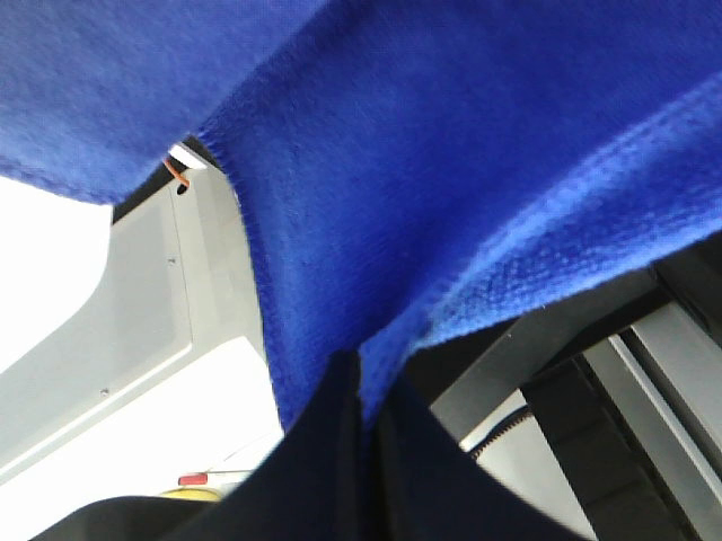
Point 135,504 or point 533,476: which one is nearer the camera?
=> point 135,504
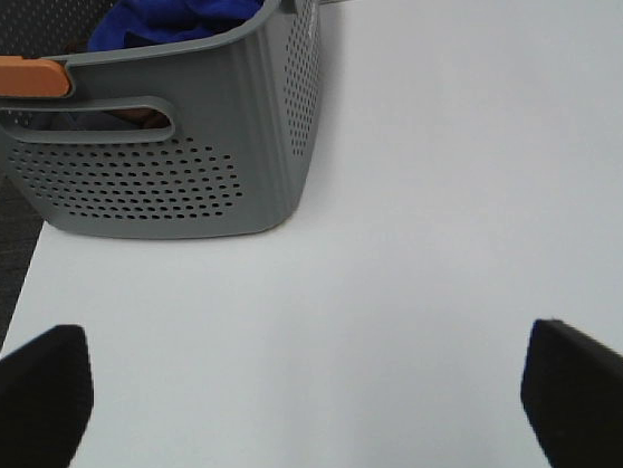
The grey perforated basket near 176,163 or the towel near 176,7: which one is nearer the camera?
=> the grey perforated basket
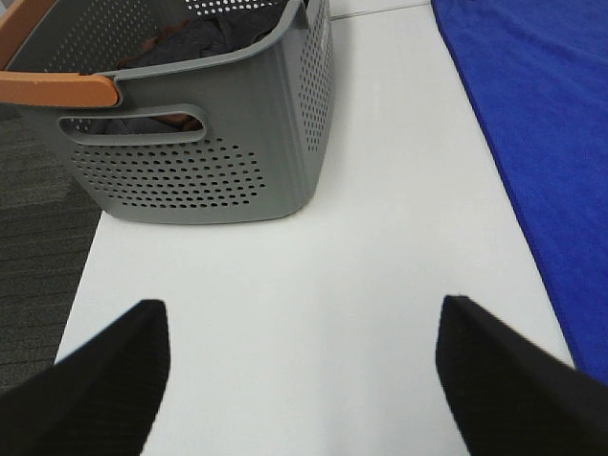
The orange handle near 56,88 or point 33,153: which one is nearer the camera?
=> the orange handle near 56,88
